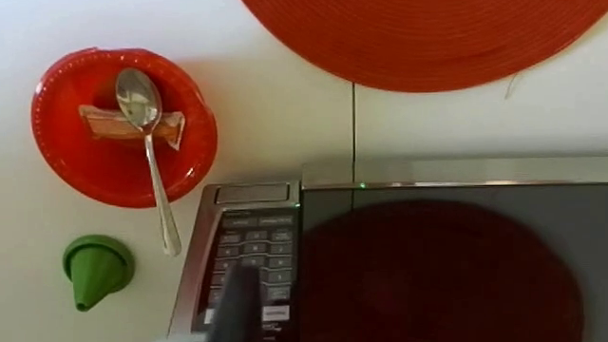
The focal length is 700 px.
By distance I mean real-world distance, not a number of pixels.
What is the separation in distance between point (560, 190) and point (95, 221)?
17.36 inches

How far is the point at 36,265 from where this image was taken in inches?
28.26

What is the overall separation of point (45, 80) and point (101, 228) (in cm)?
17.8

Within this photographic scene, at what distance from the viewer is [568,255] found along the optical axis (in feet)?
1.758

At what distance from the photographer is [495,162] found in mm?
647

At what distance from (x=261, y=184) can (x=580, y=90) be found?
0.299 m

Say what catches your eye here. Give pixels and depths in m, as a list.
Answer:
- green cone (97, 269): 0.674 m
- red bowl (123, 171): 0.623 m

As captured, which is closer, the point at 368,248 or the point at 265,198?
the point at 368,248

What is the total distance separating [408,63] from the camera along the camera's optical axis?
59.9 cm

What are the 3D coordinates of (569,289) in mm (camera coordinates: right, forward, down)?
(194, 500, 86)

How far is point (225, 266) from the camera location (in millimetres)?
535

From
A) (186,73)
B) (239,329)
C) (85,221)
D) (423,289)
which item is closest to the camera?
(239,329)

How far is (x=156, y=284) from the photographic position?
0.731 m

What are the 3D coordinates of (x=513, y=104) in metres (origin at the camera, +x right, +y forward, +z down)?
(0.188, 0.626, -0.060)

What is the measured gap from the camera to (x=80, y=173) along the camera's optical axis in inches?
23.86

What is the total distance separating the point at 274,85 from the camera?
614 millimetres

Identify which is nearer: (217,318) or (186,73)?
(217,318)

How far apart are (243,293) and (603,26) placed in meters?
0.537
